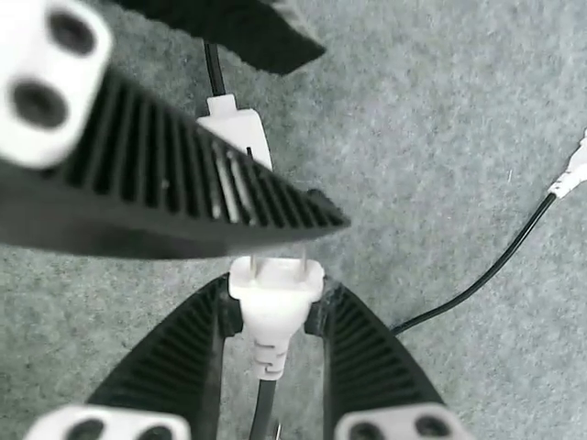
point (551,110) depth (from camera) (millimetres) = 233
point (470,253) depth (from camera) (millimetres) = 246
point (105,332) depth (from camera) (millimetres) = 200
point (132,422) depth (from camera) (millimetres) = 71
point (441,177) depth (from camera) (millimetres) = 226
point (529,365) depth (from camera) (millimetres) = 287
